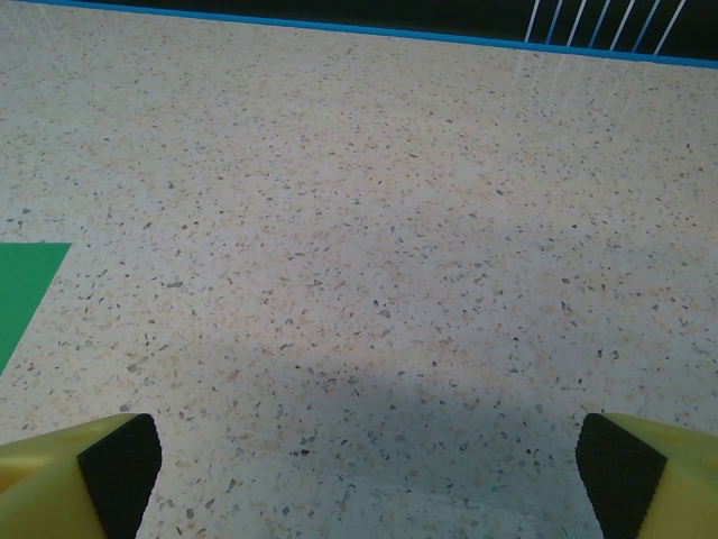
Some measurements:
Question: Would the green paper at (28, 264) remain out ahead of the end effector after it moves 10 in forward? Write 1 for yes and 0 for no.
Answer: 0

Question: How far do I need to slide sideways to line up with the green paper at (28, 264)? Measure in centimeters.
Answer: 16.9 cm left.

